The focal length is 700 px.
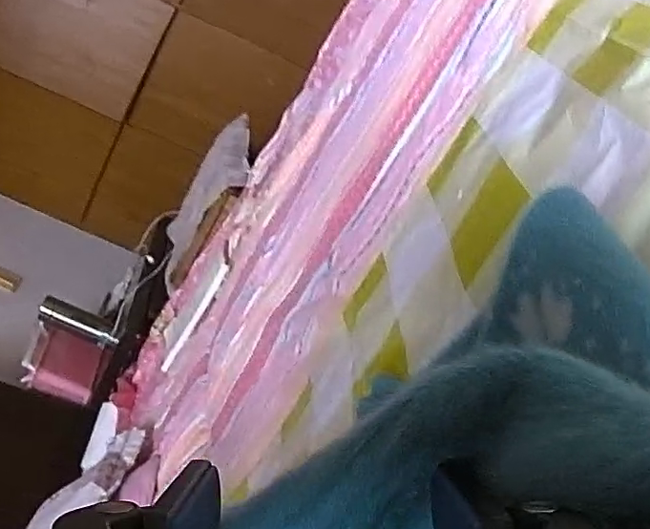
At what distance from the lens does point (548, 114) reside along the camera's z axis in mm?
350

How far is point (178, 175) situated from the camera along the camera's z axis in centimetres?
233.4

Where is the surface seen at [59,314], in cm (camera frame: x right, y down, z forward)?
(-62.1, 11.2, 158.8)

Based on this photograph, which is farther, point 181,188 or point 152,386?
point 181,188

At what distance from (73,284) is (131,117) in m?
0.566

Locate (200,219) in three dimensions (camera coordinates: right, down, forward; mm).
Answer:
(-250, -93, 1428)

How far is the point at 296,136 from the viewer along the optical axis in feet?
3.314

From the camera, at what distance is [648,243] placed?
0.238 metres

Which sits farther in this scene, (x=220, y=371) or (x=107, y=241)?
(x=107, y=241)

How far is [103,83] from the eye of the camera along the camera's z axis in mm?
2159

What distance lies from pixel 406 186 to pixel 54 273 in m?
1.891

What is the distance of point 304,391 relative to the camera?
533mm

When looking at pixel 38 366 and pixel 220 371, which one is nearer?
pixel 220 371

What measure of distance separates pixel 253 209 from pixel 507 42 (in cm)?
67.6

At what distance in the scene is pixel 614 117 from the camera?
0.284 metres

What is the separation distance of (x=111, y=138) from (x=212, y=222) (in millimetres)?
1035

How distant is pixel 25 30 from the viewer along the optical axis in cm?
205.2

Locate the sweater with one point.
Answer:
(563, 408)
